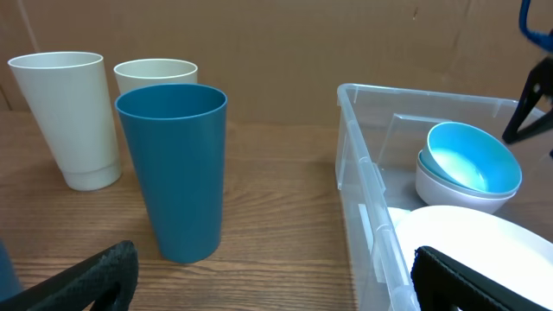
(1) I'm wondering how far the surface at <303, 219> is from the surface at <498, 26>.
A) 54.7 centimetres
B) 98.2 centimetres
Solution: A
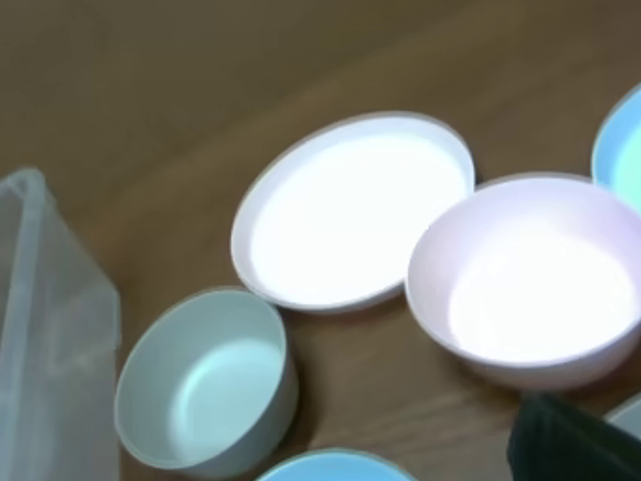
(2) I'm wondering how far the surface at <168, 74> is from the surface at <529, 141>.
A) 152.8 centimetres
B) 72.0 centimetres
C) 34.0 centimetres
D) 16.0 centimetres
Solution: C
